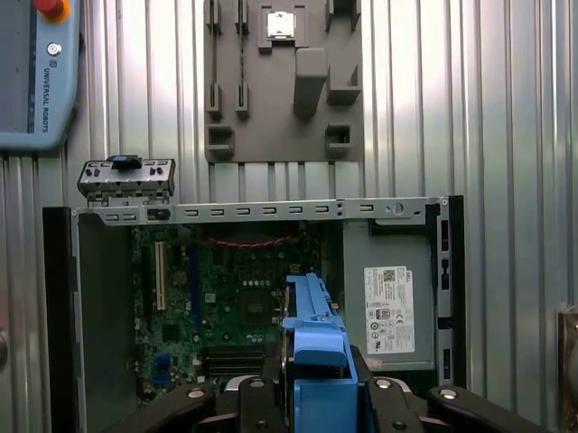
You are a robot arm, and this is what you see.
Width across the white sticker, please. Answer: About 0.043 metres.
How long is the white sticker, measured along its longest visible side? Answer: About 0.077 metres.
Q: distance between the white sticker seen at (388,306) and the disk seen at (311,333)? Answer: About 0.207 metres.
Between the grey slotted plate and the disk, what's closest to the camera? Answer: The disk.
